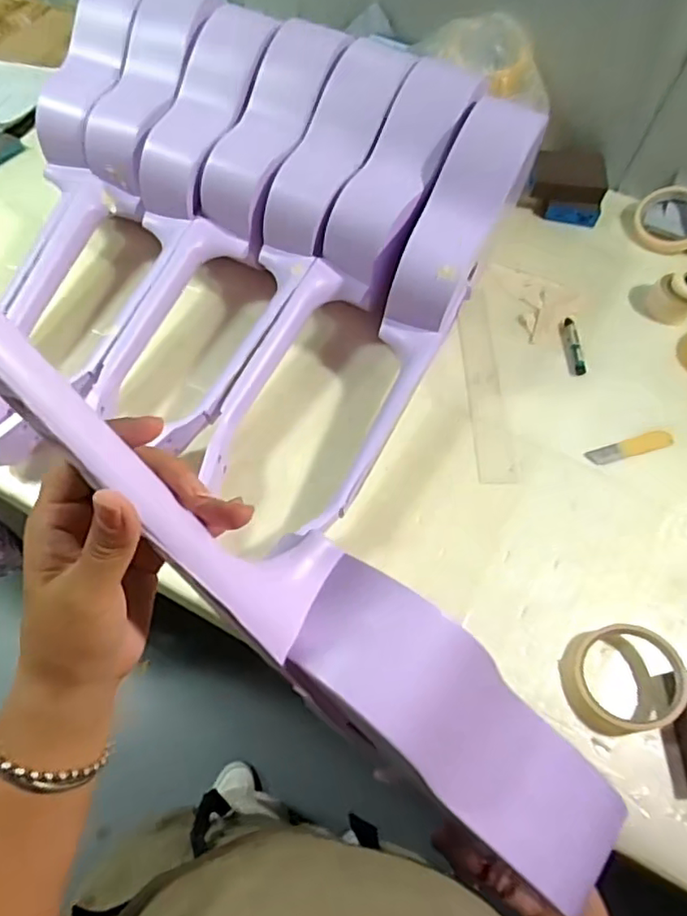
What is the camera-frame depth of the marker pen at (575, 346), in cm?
73.7
